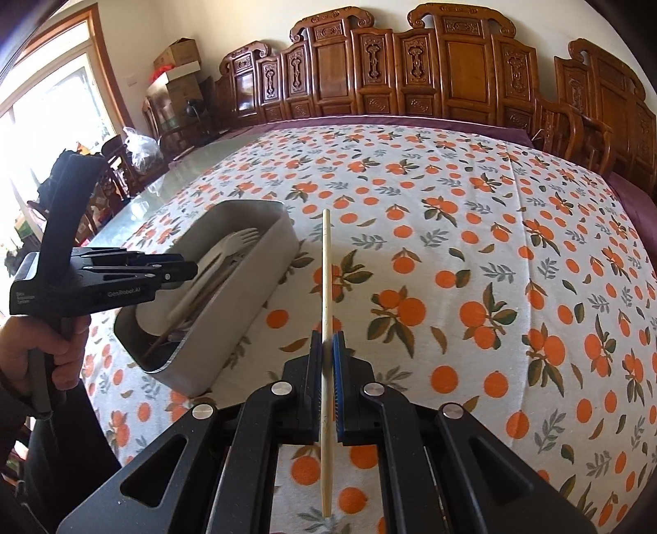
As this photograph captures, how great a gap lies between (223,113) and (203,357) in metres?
2.079

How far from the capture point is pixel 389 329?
195 millimetres

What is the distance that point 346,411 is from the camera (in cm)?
7.3

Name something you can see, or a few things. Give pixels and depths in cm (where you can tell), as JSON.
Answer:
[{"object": "grey metal tray", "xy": [263, 271], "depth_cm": 22.5}, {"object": "orange-print tablecloth", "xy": [472, 288], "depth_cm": 20.1}, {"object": "single chopstick", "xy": [325, 329]}]

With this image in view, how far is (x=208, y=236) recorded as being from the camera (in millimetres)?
292

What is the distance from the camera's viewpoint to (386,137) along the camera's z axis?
48.7cm

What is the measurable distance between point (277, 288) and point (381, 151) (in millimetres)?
345

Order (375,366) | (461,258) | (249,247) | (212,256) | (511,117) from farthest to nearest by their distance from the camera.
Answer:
(511,117) > (249,247) > (212,256) > (461,258) > (375,366)

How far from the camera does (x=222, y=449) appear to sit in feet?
0.203

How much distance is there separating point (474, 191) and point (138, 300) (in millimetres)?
398

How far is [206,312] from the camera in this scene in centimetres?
17.1

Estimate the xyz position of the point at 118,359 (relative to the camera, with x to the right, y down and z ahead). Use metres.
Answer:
(-0.258, 0.102, 0.221)

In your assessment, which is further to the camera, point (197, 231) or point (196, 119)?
point (196, 119)

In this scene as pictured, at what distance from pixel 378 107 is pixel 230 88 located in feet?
3.893

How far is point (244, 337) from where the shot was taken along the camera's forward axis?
0.707 ft

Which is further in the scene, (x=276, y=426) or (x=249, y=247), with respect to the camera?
(x=249, y=247)

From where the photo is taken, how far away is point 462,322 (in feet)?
0.599

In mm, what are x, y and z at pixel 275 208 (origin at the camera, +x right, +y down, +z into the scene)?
(-56, -75, 264)
